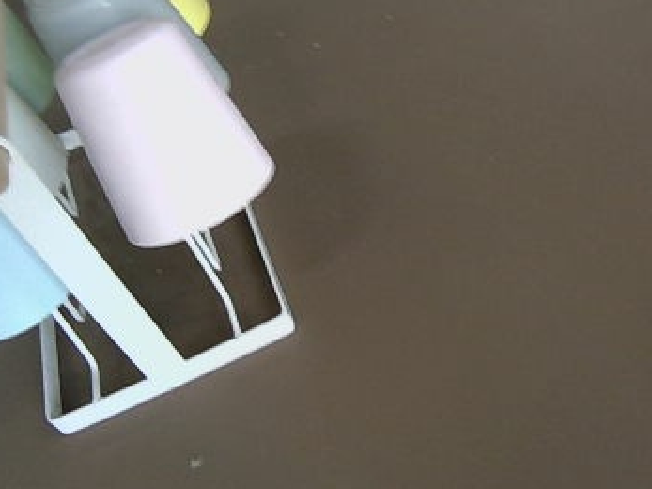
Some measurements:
Operator: Tell me which of the point at 634,315 and the point at 376,181 is more distant from the lens.
Robot: point at 376,181
Operator: Of the point at 267,454 and the point at 474,63, which lies nearer to the camera?
Robot: point at 267,454
Operator: camera to the point at 277,339 distance pls
I need it in millimeters. Just the number.
Robot: 449
Operator: Depth of the point at 342,378 from the viewer? I need it in millimeters. Just the number.
Robot: 422
